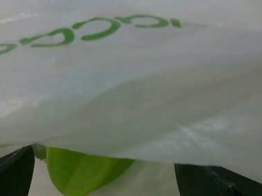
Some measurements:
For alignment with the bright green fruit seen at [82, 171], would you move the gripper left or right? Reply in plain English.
It's left for the bright green fruit seen at [82, 171].
